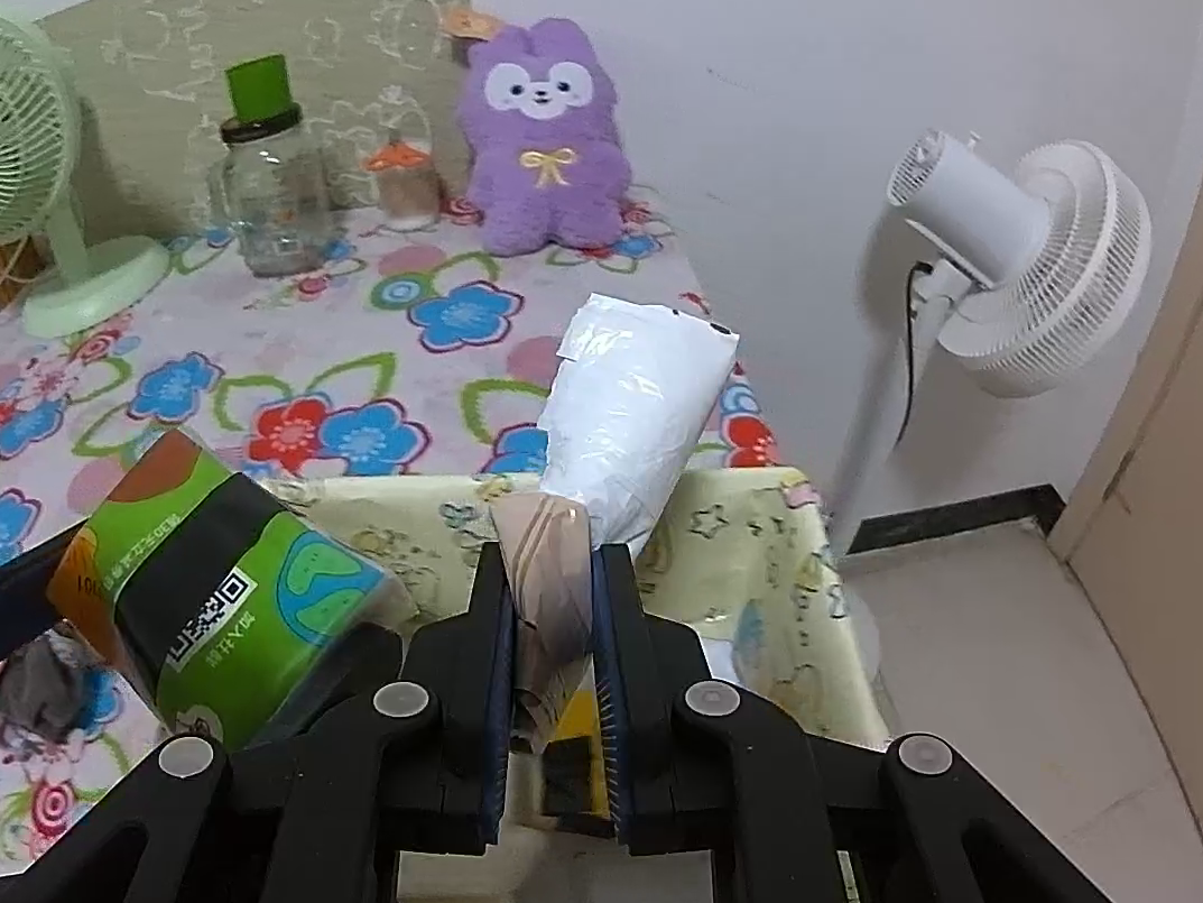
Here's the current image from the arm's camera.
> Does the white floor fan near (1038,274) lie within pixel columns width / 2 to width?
Yes
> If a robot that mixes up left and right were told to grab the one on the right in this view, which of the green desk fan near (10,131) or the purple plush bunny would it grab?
The green desk fan
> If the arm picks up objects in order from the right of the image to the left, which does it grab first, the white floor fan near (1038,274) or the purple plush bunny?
The white floor fan
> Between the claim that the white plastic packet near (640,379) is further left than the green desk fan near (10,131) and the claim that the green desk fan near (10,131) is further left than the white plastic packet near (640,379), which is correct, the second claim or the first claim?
The second claim
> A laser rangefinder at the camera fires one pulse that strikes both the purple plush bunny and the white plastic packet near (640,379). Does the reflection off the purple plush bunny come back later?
Yes
